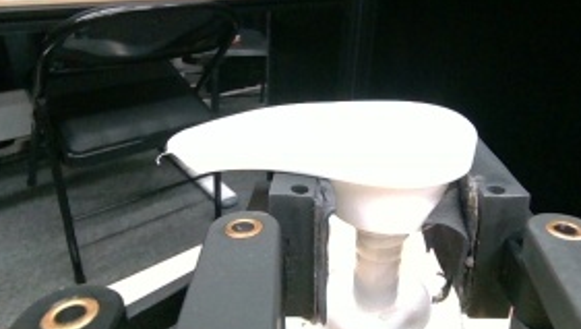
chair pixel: <123, 96>
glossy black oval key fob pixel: no glossy black oval key fob in view
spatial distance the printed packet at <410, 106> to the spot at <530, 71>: printed packet not visible
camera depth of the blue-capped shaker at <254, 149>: not in frame
